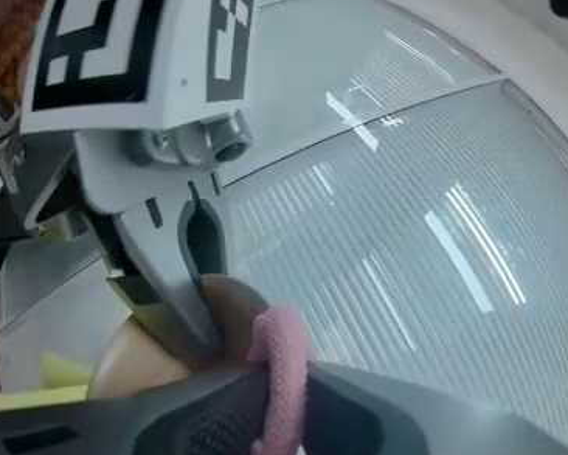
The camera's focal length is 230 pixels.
Prompt: How far does the surface at (311, 33) sit from the surface at (357, 329)?
A. 1116 mm
B. 1686 mm
Response: A.

Prompt: How far does the surface at (447, 365) sit from the surface at (280, 173)?
A. 290 mm
B. 143 mm
C. 589 mm
Response: C.

Prompt: How far does the surface at (317, 62) sit from the surface at (488, 270)?
A. 340 mm
B. 217 mm
C. 533 mm
D. 836 mm
Response: D.

Prompt: When you look at this photo, can you tell me which of the two, the surface at (370, 89) or the surface at (488, 270), is positioned farther away from the camera that took it?
A. the surface at (370, 89)
B. the surface at (488, 270)
Response: A.

Prompt: Find the distance between the surface at (280, 173) and the camera.
A. 137 mm
B. 285 mm
C. 592 mm
D. 66 mm
Response: C.

